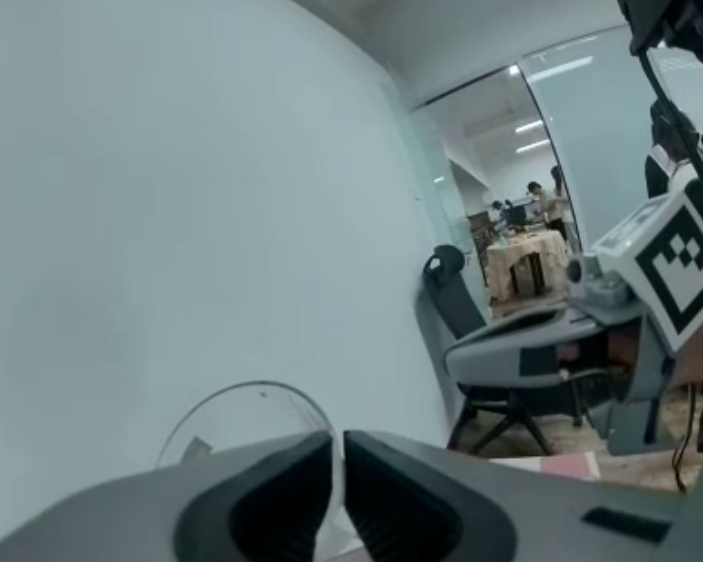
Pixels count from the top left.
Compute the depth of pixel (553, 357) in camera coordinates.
0.5 ft
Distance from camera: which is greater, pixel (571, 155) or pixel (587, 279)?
pixel (571, 155)
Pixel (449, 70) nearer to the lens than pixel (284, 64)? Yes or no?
no
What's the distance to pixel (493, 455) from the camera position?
4.0 ft
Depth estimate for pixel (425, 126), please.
7.2 ft
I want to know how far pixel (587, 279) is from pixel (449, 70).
8.8 ft
